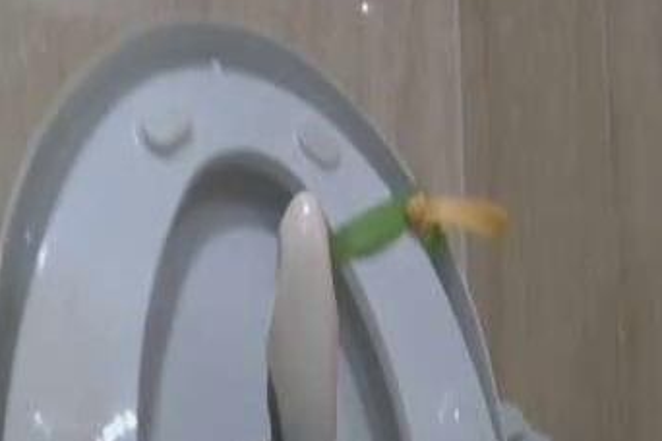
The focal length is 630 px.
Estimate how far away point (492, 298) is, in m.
1.100
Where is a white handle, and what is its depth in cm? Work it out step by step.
Pixel: (302, 345)
Endpoints: (270, 368), (335, 368)
Apparent size = 335 - 270 = 65 px
Actual size ≈ 1.9 cm
Depth = focal length × actual size / apparent size = 630 × 1.9 / 65 = 18.4 cm
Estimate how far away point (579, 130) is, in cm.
93.8
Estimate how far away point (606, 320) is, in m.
0.901
